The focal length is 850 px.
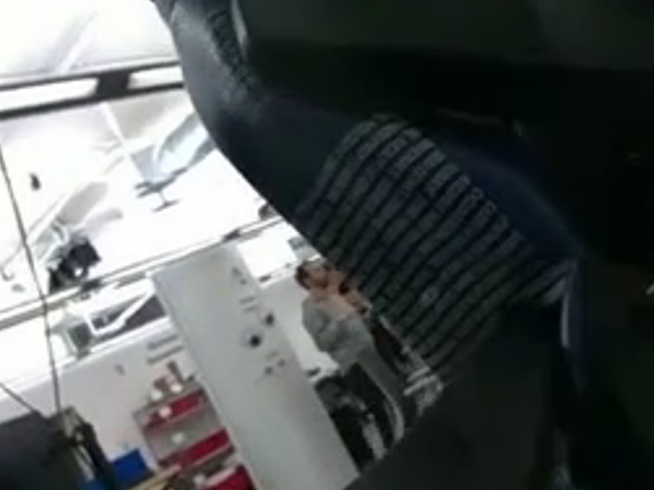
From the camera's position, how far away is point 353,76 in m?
0.109

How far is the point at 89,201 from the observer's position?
16.926 ft

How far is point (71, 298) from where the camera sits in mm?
5025

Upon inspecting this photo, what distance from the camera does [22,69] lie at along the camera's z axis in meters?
4.432

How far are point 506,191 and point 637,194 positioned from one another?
0.033 metres

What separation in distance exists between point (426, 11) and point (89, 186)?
526.7 cm

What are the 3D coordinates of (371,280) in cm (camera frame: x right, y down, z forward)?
(0.6, 0.5, 11.6)

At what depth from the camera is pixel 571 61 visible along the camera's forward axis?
0.328 ft

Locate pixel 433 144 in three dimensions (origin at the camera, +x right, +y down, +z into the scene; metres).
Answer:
(0.014, -0.013, 0.109)

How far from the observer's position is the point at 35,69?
447.1 centimetres

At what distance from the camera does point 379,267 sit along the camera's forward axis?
0.378 ft

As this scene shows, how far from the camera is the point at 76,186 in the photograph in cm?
517.6

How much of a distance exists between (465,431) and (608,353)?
2.4cm

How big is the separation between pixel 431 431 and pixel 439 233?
4.0 centimetres

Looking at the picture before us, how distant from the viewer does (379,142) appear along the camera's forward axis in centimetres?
11.1

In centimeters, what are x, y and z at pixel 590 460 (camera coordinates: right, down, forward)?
(2.9, 2.4, 9.1)
